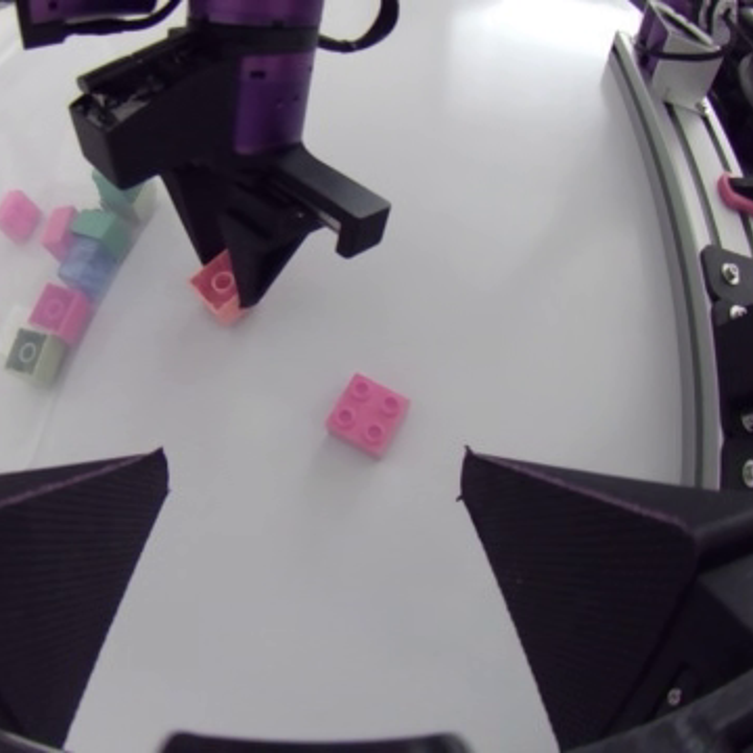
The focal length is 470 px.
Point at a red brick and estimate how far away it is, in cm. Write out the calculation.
Position in the image: (218, 287)
Edge pixels: (207, 262), (225, 323)
Apparent size = sqrt((225 - 207)**2 + (323 - 262)**2) = 64 px
Actual size ~ 3.8 cm
Distance = focal length * actual size / apparent size = 470 * 3.8 / 64 = 27.9 cm
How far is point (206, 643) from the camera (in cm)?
20.8
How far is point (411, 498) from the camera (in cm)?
22.8
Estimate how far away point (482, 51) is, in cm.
36.7
